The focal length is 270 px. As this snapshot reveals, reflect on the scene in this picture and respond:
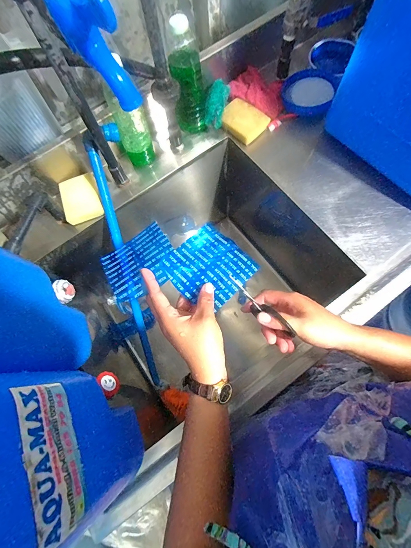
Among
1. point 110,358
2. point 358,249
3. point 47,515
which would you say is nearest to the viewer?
point 47,515

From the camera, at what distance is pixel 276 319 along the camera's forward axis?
1.093ft

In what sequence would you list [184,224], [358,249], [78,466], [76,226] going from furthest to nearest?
[184,224], [76,226], [358,249], [78,466]

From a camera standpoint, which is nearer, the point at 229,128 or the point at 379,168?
the point at 379,168

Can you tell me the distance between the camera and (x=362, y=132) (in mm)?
523

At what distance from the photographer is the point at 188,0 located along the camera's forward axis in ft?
1.955

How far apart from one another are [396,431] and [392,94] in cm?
49.5

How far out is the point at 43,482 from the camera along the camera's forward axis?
0.218 m

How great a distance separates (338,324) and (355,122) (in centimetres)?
41.7

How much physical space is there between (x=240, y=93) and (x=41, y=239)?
57.0cm

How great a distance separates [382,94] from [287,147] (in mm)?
190

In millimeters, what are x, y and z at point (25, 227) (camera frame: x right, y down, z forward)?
(-328, -85, 503)

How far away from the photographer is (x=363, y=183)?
1.873 feet

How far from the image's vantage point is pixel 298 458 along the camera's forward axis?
22.8 centimetres

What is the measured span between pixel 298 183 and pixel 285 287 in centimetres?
37.2

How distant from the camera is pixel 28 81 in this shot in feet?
1.519

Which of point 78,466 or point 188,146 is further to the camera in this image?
point 188,146

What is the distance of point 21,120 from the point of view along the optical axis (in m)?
0.481

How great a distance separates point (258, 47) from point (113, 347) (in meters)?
0.829

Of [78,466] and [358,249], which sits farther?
[358,249]

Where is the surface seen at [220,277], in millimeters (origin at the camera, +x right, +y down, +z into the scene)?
(20, 4, 363)

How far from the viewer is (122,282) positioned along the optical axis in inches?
14.47

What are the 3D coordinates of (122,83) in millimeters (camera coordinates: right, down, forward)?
(-70, -161, 232)
